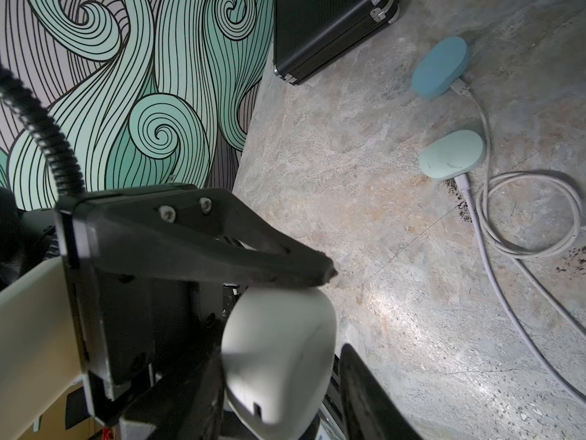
Prompt: In the image, to point at the softened white headset case seen at (276, 343), up or down for the end effector?
[A] down
[B] up
Response: [B] up

Prompt: What depth would a depth sensor at the camera report for the softened white headset case seen at (276, 343)?
[A] 1.6 cm
[B] 7.8 cm
[C] 2.7 cm
[D] 4.6 cm
Response: [B] 7.8 cm

